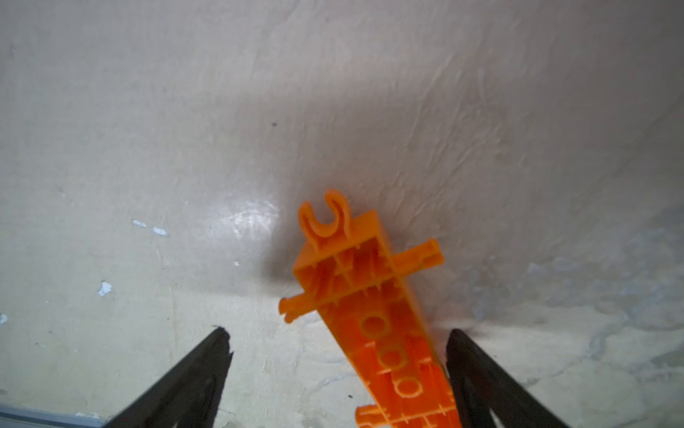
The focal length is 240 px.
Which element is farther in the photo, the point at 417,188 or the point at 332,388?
the point at 332,388

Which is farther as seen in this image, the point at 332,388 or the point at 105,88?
the point at 332,388

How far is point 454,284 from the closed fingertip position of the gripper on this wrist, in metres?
0.06

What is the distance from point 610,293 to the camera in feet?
0.32

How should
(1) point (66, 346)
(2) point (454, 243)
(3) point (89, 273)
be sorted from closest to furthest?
(2) point (454, 243)
(3) point (89, 273)
(1) point (66, 346)

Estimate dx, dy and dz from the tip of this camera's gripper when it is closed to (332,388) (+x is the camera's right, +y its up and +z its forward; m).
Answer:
(-0.002, -0.042, 0.039)

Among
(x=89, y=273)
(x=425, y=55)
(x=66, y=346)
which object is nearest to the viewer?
(x=425, y=55)

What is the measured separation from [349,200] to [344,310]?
3.8cm

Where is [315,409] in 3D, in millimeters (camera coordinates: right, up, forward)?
(-13, -109, 141)

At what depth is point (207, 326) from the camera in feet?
0.41

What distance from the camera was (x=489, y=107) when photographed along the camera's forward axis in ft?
0.26

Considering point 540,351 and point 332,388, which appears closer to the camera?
point 540,351

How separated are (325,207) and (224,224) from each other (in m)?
0.04

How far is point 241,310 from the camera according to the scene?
12.0 cm

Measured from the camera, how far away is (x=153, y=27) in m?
0.08

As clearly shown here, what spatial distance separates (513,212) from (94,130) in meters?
0.16

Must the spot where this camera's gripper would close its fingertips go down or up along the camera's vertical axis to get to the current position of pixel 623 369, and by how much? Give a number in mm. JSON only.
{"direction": "down", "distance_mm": 17}

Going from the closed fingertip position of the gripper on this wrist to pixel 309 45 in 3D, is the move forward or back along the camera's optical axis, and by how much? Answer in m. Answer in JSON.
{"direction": "back", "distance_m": 0.017}

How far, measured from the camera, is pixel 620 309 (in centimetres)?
9.9

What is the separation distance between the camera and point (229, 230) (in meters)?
0.10

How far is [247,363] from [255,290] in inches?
1.90

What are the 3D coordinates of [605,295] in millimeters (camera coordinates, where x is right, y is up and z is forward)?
(109, -32, 98)

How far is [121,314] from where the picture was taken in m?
0.13

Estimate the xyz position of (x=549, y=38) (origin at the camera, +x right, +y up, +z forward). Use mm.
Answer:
(63, 48, 71)

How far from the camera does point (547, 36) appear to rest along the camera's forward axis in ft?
0.23

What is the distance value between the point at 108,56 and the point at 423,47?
0.11m
